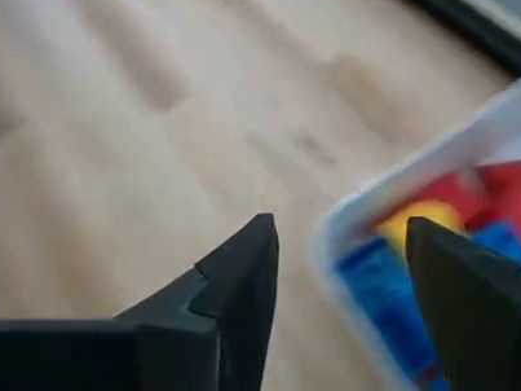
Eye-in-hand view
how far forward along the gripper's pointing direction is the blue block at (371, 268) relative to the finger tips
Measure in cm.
Approx. 8.3 cm.
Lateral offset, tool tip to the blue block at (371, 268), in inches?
Something like 0.9 in right.
